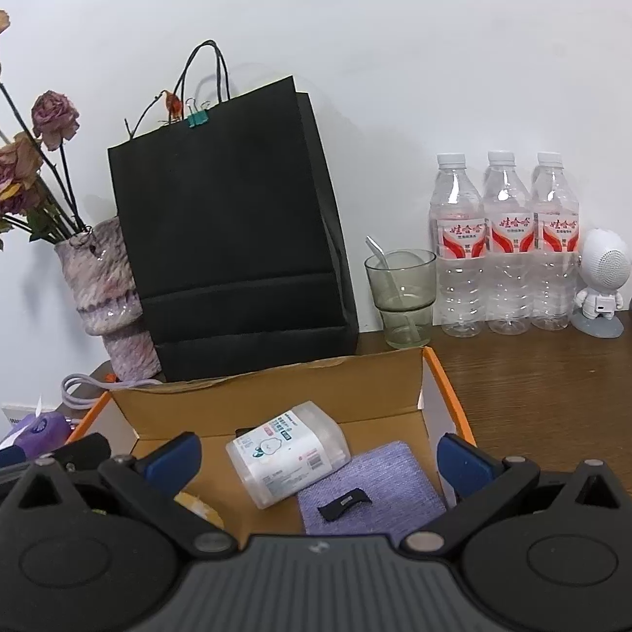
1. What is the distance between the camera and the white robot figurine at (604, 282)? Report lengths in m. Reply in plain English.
Along the camera's viewing axis, the white robot figurine at (604, 282) is 0.344 metres out.
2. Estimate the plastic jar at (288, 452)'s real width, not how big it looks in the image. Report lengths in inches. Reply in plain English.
The true width of the plastic jar at (288, 452) is 3.3 inches.
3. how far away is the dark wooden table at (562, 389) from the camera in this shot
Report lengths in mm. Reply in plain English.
The range from the camera to the dark wooden table at (562, 389) is 309 millimetres.
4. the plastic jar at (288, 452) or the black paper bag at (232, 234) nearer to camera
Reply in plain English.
For the plastic jar at (288, 452) versus the black paper bag at (232, 234), closer to the camera is the plastic jar.
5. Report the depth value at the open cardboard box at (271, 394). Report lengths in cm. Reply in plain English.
Along the camera's viewing axis, the open cardboard box at (271, 394) is 32.5 centimetres out.
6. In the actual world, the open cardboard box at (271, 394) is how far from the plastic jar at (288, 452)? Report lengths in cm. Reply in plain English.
A string stretched from the open cardboard box at (271, 394) to the plastic jar at (288, 452) would measure 8.2 centimetres.
